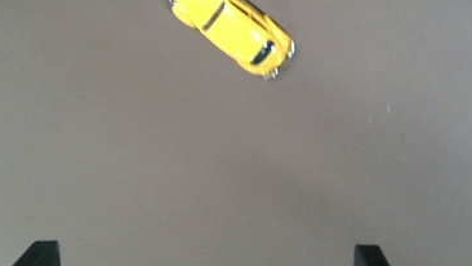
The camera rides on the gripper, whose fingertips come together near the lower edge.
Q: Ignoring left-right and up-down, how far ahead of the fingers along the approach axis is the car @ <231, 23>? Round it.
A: 0.24 m
